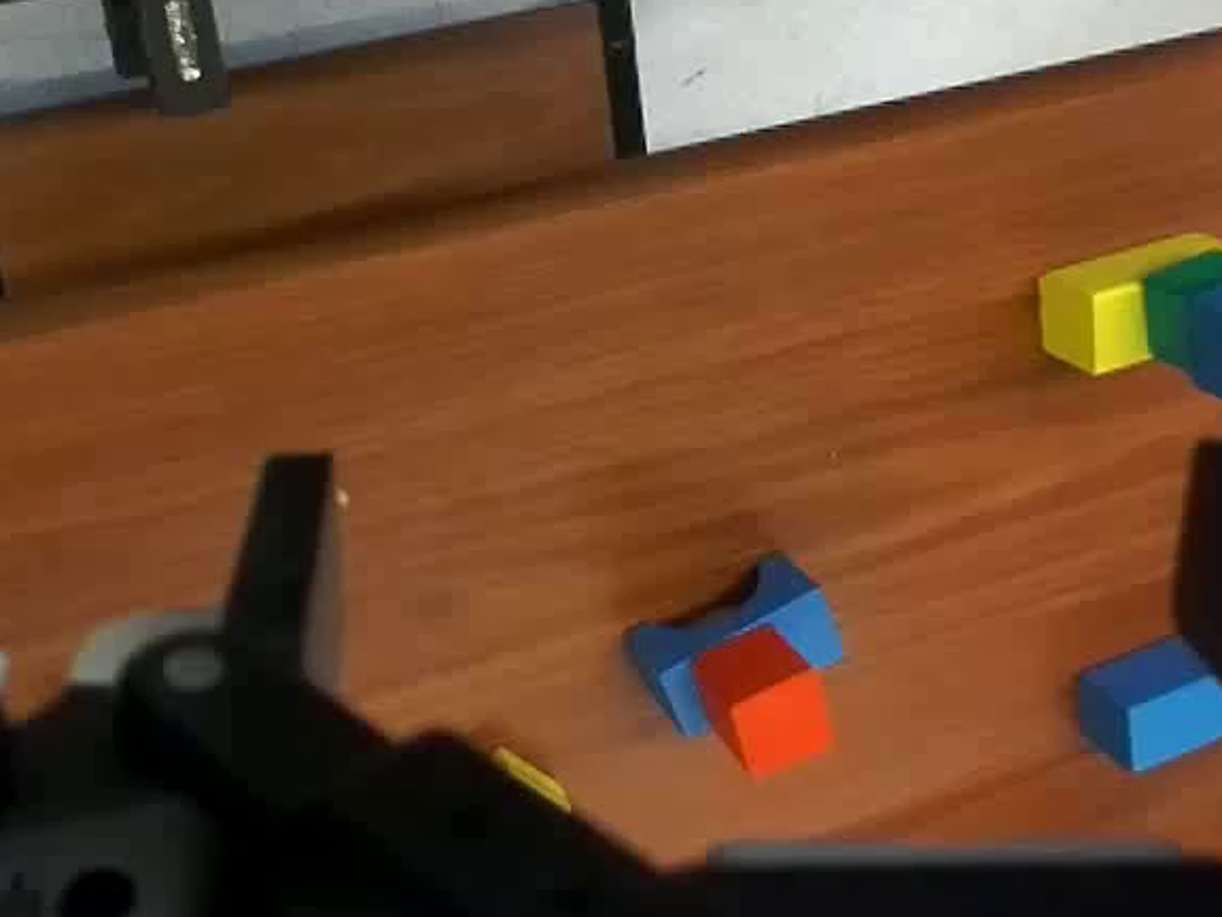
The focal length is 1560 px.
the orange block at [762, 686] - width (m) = 0.036
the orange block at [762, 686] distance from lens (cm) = 48.1
